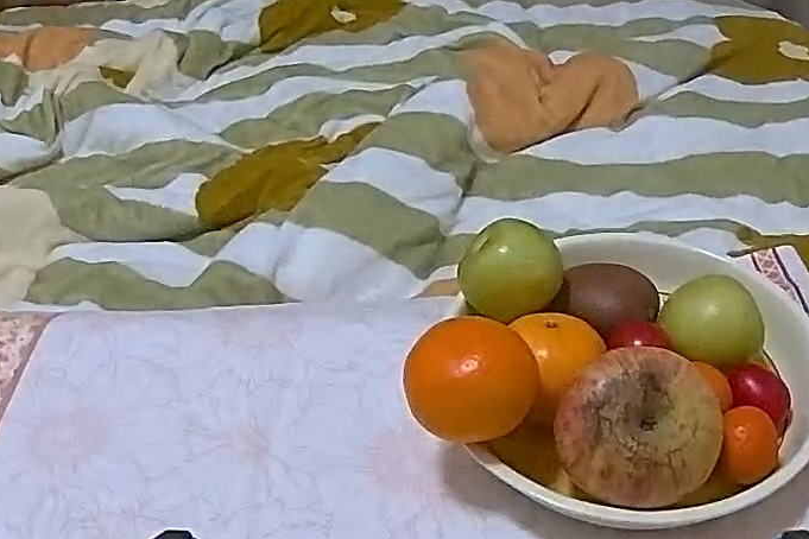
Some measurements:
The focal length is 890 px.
Question: If the image is split into two equal columns numbered 0 and 1 from the left, which holds the blotchy red apple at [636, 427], column 1 or column 0?
Answer: column 1

Question: Turning the picture 90 degrees clockwise into portrait, which half would hold the blotchy red apple, the top or bottom?
Answer: bottom

